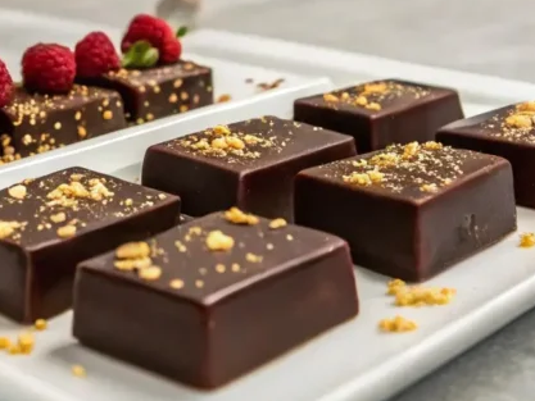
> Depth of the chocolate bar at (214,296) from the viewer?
Its depth is about 0.383 m.
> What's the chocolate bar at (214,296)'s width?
It's about 0.037 m across.
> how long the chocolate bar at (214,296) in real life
Looks like 0.061 m.
